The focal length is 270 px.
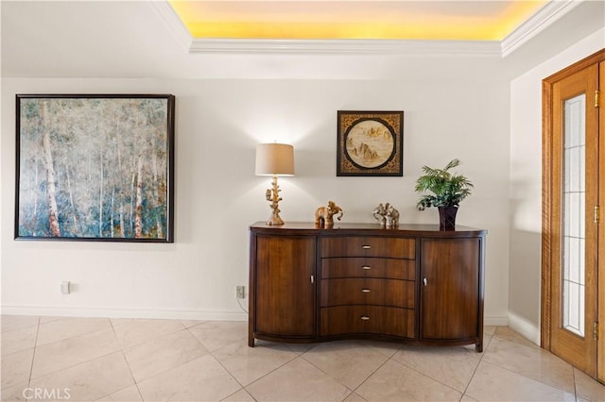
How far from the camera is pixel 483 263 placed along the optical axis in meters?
2.05

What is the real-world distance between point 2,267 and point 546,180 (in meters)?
4.99

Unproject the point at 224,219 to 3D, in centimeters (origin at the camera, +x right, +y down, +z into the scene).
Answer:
(-75, 18, 261)

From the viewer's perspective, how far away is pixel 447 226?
2.21m

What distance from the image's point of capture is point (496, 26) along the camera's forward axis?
2.16 m

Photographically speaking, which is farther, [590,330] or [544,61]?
[544,61]

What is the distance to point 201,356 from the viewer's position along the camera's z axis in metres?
1.99

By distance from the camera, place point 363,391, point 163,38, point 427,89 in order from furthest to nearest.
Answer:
point 427,89, point 163,38, point 363,391

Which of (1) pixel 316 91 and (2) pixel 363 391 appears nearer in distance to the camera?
(2) pixel 363 391

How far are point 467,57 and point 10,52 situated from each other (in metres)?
3.70

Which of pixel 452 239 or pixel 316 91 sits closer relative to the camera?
pixel 452 239

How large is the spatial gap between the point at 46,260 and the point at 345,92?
3338 mm

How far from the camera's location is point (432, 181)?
222cm

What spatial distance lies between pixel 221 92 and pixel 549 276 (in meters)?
3.22

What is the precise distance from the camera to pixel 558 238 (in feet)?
6.74

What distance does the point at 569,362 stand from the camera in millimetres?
1941

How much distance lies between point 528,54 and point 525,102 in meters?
0.45

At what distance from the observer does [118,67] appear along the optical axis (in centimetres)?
241

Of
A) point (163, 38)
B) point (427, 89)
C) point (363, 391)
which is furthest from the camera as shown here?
point (427, 89)

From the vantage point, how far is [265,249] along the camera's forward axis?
2.08 meters

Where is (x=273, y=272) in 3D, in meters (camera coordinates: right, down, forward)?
(-0.22, 0.55, 2.07)

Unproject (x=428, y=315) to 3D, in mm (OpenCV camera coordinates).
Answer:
(945, 860, 2021)

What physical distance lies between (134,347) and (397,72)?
3.16 meters
